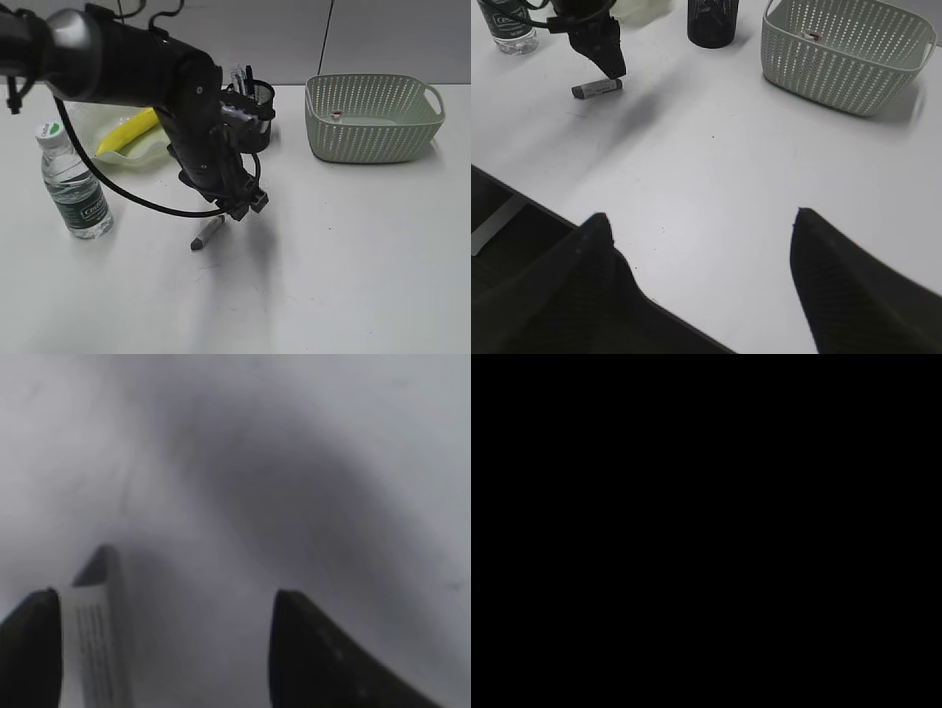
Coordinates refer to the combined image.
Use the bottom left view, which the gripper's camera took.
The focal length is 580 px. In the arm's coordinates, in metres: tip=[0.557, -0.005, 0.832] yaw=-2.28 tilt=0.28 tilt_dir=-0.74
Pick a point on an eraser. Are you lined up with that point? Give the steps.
Eraser: at (100, 670)
Spot straight below the gripper: (157, 558)
Gap right in the picture ≈ -0.017 m
Gap up in the picture ≈ -0.031 m
Picture right, in the arm's axes = (cos(yaw), sin(yaw)) = (cos(-2.28), sin(-2.28)) = (-0.651, -0.759)
Picture up, in the arm's axes = (-sin(yaw), cos(yaw)) = (0.759, -0.651)
Move = gap right × picture right + gap up × picture up = -0.017 × (-0.651, -0.759) + (-0.031) × (0.759, -0.651) = (-0.012, 0.033) m
Goal = tip + move = (0.557, -0.005) + (-0.012, 0.033) = (0.545, 0.028) m
Length of the move = √((-0.012)² + 0.033²) = 0.035 m
Lined up (within 0.02 m)? 0.035 ≥ 0.02, so no
